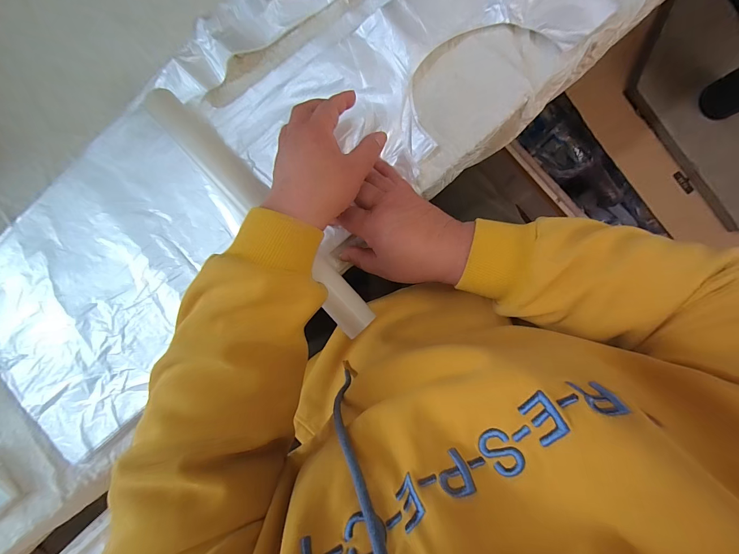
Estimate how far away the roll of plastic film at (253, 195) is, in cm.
34.8
